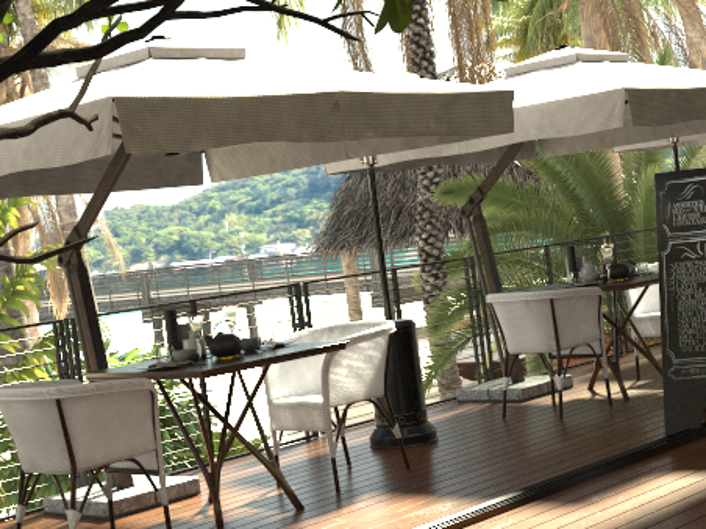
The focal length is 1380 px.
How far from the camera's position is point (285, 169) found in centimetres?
792

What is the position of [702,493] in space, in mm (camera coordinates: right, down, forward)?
(1473, 968, 5834)

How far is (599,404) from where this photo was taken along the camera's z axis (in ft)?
28.6

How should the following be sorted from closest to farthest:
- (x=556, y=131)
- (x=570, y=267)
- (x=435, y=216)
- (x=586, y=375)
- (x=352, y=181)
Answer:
(x=556, y=131)
(x=570, y=267)
(x=586, y=375)
(x=435, y=216)
(x=352, y=181)

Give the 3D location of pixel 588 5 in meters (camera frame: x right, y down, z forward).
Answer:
(3.30, -3.63, 19.31)

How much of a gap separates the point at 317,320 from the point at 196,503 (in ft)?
173

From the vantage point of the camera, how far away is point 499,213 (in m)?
15.8

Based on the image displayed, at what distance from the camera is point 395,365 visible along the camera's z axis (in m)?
8.01

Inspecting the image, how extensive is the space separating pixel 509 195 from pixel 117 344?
152 ft

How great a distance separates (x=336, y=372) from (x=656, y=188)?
6.92 feet

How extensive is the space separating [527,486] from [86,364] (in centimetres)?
246

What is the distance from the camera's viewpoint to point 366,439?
27.8ft

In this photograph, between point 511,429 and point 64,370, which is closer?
point 64,370

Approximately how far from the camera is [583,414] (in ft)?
27.6

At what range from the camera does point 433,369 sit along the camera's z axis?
15842 mm

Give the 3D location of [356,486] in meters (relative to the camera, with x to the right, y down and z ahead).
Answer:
(0.02, 1.11, 6.98)

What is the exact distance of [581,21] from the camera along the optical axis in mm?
19421

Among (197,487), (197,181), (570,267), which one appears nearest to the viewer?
(197,487)

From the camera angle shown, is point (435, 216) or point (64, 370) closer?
point (64, 370)

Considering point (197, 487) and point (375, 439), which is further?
point (375, 439)

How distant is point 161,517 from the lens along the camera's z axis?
6.79 m

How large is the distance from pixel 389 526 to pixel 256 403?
76.2 ft

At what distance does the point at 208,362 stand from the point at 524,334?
263 centimetres
